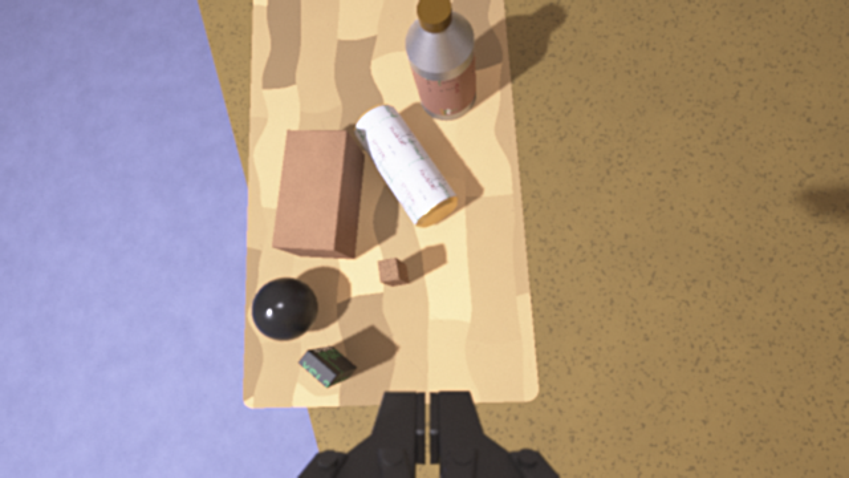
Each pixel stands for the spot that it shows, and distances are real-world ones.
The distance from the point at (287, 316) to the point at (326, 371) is 2.6 inches.
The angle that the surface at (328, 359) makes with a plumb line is 1 degree.
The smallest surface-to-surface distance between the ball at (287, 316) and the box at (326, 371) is 0.9 inches.
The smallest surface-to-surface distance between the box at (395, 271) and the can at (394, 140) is 1.6 inches.
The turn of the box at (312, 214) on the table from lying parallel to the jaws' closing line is 85 degrees.
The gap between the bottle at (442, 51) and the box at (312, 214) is 3.4 inches.
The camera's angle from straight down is 13 degrees.
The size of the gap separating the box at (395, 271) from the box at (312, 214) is 1.6 inches.
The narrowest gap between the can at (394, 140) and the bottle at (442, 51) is 1.2 inches.
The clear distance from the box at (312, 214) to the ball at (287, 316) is 1.0 inches.
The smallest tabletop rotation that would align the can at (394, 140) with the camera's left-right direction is 57 degrees.
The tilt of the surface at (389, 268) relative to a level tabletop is 1 degree.
